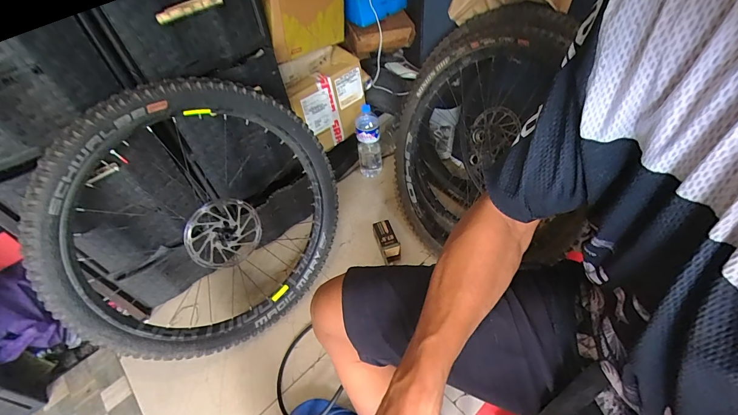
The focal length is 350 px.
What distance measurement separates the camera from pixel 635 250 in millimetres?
270

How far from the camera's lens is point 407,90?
1331mm

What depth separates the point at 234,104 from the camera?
31.07 inches

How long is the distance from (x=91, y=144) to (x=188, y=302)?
601 millimetres

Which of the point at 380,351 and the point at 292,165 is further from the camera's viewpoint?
the point at 292,165

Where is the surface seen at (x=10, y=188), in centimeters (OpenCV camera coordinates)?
(-67.8, -3.5, 65.7)

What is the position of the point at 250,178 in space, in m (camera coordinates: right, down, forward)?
(-0.371, -0.091, 1.094)

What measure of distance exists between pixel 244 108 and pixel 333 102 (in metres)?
0.426

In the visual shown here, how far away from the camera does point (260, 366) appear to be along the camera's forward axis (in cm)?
97.5

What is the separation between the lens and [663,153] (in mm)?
215

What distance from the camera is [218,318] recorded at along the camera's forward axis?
3.644ft

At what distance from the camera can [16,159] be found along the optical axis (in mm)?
659

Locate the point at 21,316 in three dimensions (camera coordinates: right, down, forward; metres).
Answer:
(-0.857, 0.269, 0.858)

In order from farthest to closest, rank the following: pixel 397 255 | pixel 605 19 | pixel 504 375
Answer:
pixel 397 255, pixel 504 375, pixel 605 19

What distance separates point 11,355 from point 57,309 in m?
0.354

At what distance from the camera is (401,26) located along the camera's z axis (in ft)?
4.046

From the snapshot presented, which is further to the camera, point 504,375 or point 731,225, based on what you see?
point 504,375

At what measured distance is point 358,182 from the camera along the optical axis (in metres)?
1.428

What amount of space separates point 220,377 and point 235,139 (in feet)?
2.168

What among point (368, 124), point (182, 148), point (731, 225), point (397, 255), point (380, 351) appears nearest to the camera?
point (731, 225)

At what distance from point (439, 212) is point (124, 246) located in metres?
0.927

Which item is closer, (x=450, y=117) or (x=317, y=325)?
(x=317, y=325)

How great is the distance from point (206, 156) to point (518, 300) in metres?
0.844
